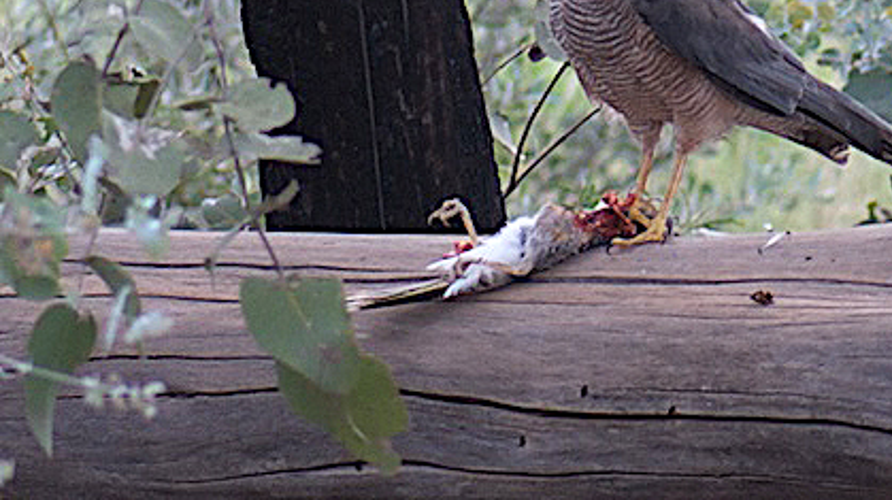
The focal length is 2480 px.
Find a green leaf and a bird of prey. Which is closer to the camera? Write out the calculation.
Green leaf: at (58, 356), depth ≈ 139.9 cm
Bird of prey: at (692, 52), depth ≈ 204.9 cm
Compare the depths: 139.9 < 204.9
Closer to the camera: green leaf
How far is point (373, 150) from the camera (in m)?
2.010
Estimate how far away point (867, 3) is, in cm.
247.4
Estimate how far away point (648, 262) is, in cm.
178.3
